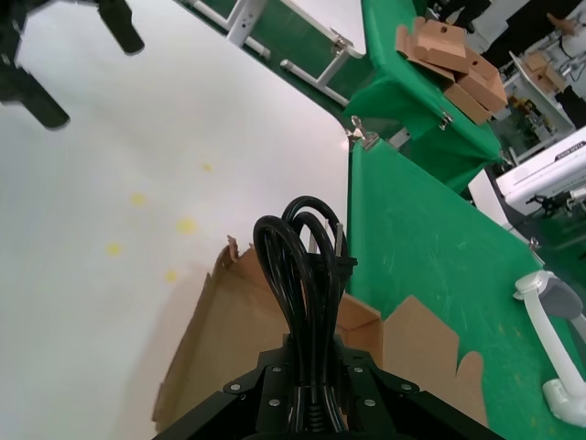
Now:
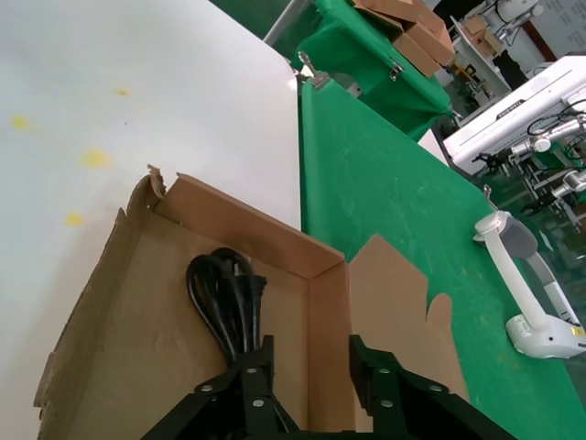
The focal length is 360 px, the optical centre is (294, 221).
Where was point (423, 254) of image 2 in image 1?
[459, 310]
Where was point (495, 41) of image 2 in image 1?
[558, 78]
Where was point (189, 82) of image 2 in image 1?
[258, 152]
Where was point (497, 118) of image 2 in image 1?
[556, 159]
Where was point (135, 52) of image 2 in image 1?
[218, 130]
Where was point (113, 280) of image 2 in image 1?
[197, 328]
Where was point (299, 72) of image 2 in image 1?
[351, 133]
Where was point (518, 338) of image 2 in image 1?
[555, 403]
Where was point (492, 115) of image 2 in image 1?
[550, 156]
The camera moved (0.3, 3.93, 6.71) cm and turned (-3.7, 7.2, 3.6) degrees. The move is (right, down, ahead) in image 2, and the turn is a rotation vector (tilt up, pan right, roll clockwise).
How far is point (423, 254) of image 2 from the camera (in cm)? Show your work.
Match in image 1: (459, 310)
Lens distortion: small
Without the rotation = (459, 310) rotated by (3.7, -7.2, -3.6) degrees = (409, 274)
Shift in y = 274 - 254 = 20 px
Pixels from centre = 274 - 221 = 53 px
Depth = (focal length · move down - pixels from centre · move ahead) / shift = (360 · 3.93 - 53 · 6.71) / 20 = (1414.8 - 355.63) / 20 = 1059.17 / 20 = 53.0 cm
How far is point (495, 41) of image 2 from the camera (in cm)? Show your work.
Match in image 1: (558, 78)
Lens distortion: small
Without the rotation = (558, 78) rotated by (3.7, -7.2, -3.6) degrees = (491, 48)
Shift in y = 48 - 41 = 7 px, too small to triangulate
Estimated depth ≈ 338.8 cm
